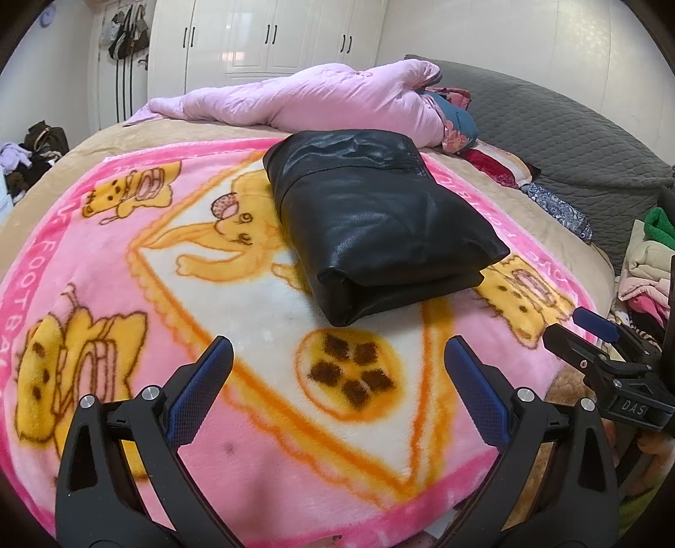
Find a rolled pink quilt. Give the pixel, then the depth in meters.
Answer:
(320, 97), 0.730 meters

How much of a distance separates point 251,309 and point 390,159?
262mm

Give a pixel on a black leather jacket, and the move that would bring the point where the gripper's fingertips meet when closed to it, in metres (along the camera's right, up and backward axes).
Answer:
(371, 228), offset (0.029, 0.068, -0.081)

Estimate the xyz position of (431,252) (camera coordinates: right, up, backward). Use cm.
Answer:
(8.3, 1.4, -21.8)

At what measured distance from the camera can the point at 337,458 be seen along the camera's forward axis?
0.145 m

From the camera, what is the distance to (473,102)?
1206 millimetres

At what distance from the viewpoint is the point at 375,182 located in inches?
10.49

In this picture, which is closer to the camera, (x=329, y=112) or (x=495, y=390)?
(x=495, y=390)

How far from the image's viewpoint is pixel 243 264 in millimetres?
285

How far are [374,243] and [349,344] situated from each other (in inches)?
3.59

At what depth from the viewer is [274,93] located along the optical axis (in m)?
0.750

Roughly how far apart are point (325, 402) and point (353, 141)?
327 millimetres

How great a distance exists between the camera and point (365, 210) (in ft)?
0.742

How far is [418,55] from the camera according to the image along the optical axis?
169.1 centimetres

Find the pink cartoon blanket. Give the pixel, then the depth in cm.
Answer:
[126,261], 24.7 cm

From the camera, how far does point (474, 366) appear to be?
8.4 centimetres

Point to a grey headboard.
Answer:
[569,135]

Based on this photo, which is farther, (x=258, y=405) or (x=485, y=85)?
(x=485, y=85)

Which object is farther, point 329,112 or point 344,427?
point 329,112

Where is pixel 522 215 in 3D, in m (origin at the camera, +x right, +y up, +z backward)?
(0.572, 0.164, -0.640)

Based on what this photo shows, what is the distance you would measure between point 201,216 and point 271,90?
0.698 metres
